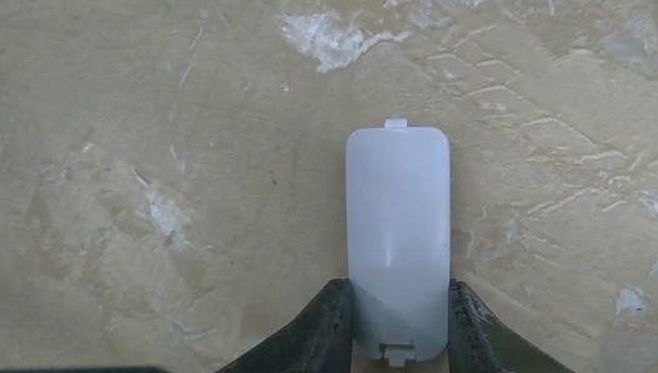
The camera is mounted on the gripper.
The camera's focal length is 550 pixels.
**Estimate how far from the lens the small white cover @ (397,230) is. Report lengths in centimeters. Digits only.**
14.3

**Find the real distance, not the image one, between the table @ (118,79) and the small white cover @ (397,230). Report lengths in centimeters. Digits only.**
9.1

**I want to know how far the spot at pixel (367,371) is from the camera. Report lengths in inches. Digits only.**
6.2

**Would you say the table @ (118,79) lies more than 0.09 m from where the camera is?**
yes

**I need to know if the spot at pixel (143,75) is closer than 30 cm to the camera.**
yes

